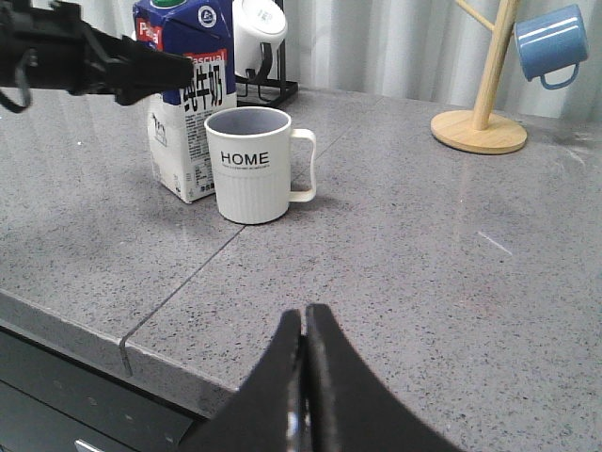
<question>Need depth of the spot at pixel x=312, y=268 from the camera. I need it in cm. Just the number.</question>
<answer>40.5</answer>
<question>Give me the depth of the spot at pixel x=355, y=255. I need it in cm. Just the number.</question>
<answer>42.3</answer>
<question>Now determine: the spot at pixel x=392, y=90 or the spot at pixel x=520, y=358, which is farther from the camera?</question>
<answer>spot at pixel x=392, y=90</answer>
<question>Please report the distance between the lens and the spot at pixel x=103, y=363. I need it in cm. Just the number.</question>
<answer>35.5</answer>
